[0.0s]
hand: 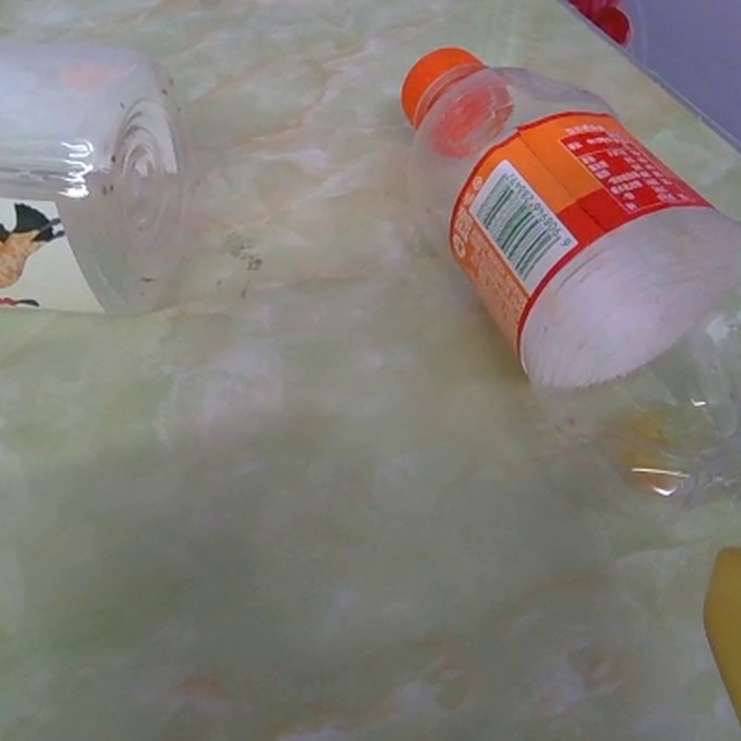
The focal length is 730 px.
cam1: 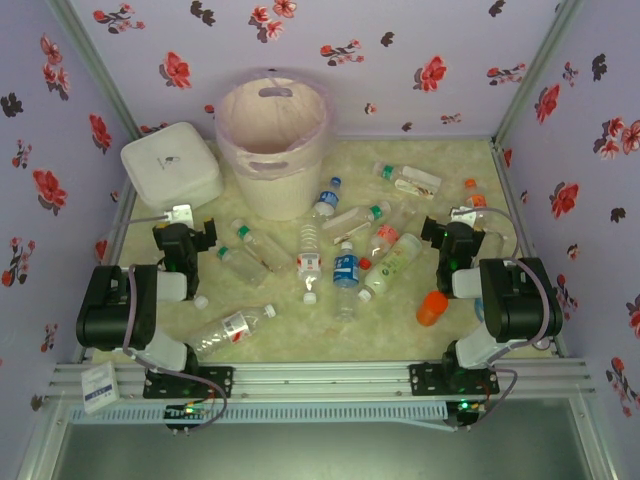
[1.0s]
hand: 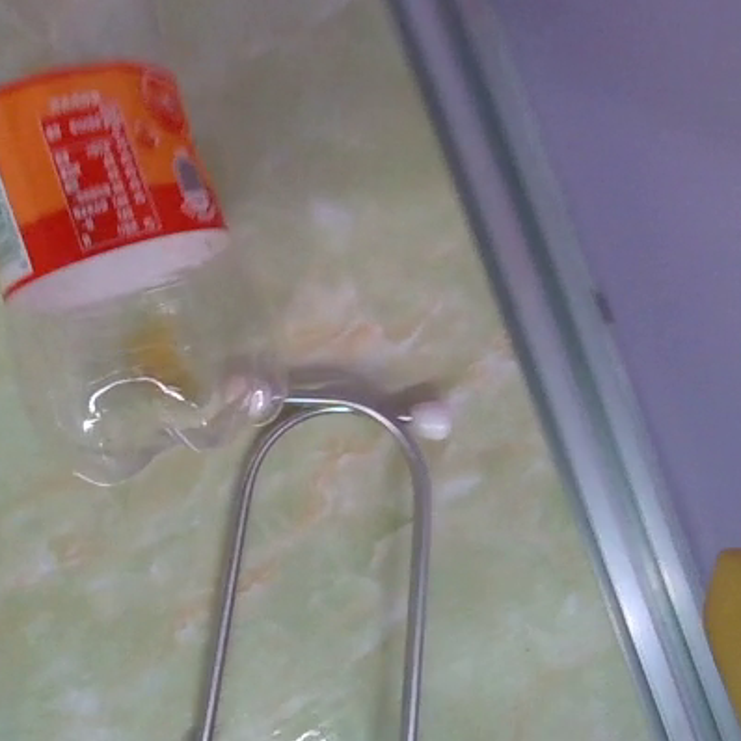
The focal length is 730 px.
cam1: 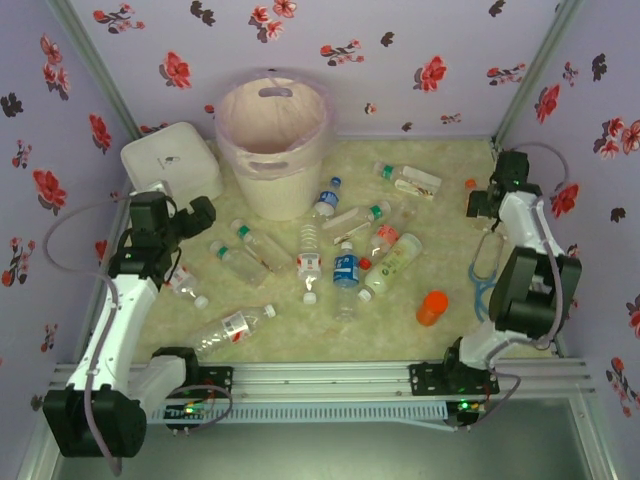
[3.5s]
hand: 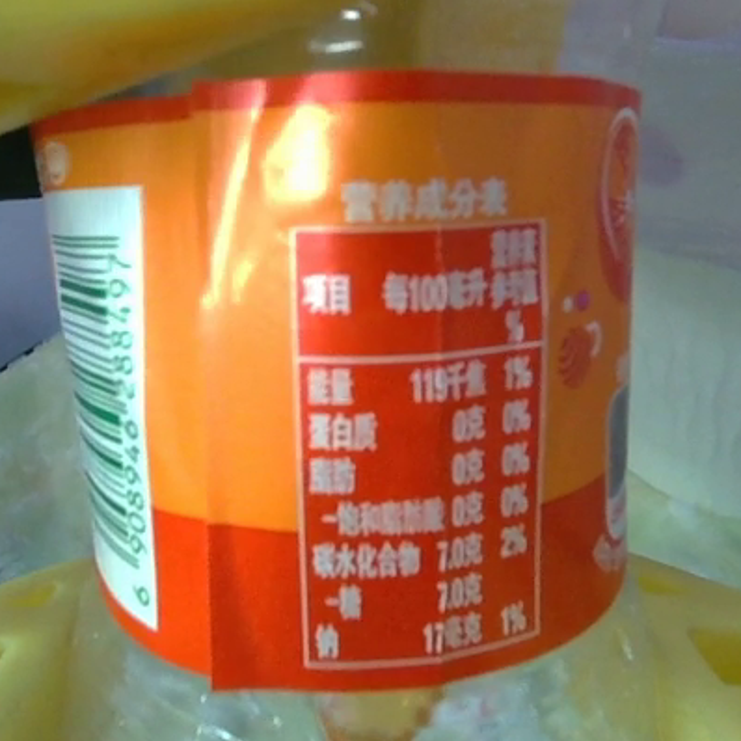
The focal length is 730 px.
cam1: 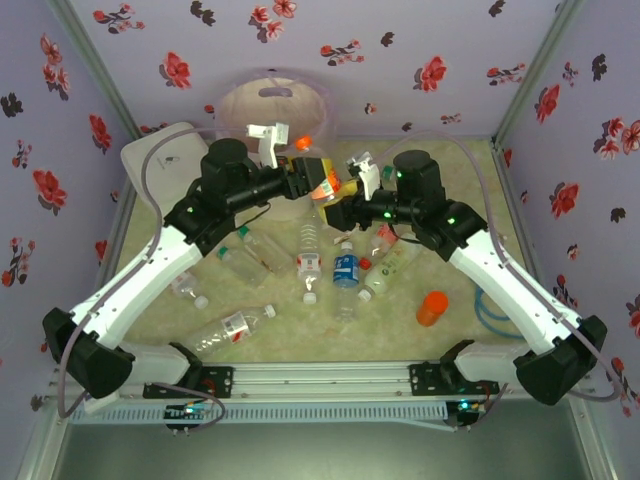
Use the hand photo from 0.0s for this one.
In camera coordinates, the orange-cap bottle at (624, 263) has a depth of 5.8 inches.
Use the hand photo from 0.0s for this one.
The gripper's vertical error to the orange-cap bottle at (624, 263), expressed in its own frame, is 0.7 inches up.
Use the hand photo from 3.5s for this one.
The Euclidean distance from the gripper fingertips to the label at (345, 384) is 1.9 inches.
